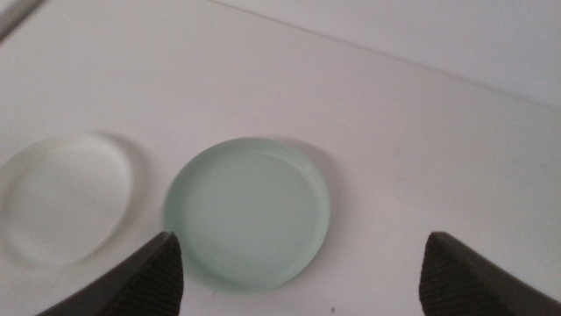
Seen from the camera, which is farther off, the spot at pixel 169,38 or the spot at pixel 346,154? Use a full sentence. In terms of distance to the camera, between the spot at pixel 169,38 and the spot at pixel 346,154 the larger belongs to the spot at pixel 169,38.
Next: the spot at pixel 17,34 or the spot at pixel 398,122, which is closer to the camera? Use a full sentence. Of the spot at pixel 17,34 and the spot at pixel 398,122, the one in front from the camera's view is the spot at pixel 398,122.
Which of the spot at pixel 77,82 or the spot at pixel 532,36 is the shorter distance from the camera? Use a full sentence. Of the spot at pixel 532,36 and the spot at pixel 77,82, the one nearer the lens is the spot at pixel 532,36.
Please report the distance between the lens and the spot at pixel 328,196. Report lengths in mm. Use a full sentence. Along the camera's viewing axis, the spot at pixel 328,196 is 445 millimeters out.
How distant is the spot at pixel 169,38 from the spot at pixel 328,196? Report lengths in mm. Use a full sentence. A string stretched from the spot at pixel 328,196 to the spot at pixel 169,38 would measure 354 millimeters.
